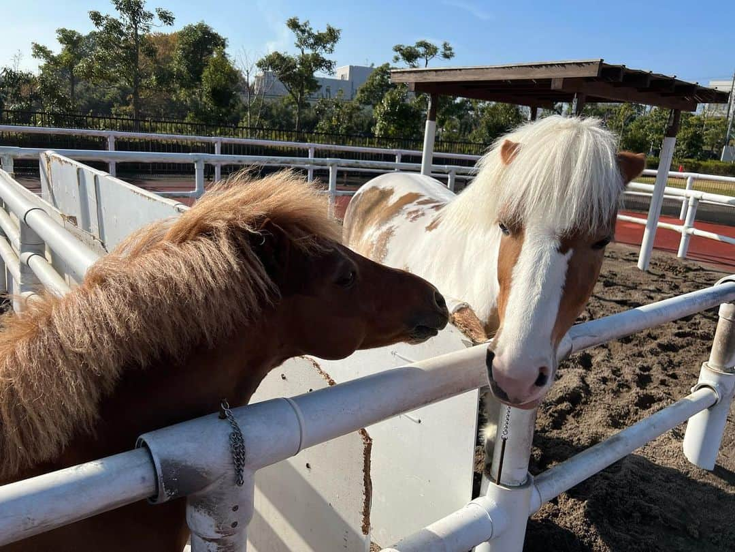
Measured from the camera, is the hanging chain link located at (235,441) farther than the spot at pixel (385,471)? No.
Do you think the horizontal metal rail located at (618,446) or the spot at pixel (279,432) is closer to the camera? It's the spot at pixel (279,432).
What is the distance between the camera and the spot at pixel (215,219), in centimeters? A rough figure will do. Its depth is about 120 cm.
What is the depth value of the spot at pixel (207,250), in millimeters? Roughly 1149 mm.
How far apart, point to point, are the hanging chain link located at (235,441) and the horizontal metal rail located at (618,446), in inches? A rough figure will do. About 47 in, straight-line.
